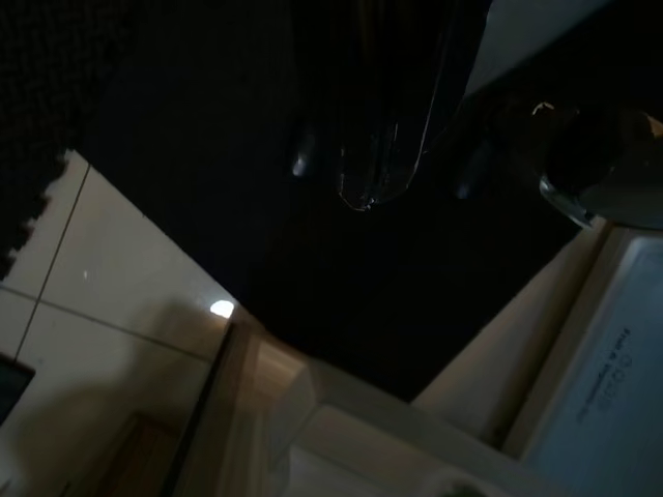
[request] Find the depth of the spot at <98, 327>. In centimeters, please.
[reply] 64.0
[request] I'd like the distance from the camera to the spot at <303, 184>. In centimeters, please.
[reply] 65.4
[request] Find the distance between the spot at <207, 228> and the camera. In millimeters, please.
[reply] 646
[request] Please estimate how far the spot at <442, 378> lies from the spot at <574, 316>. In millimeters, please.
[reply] 250
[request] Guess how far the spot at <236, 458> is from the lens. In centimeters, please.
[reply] 28.7
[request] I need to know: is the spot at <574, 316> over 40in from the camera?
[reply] No
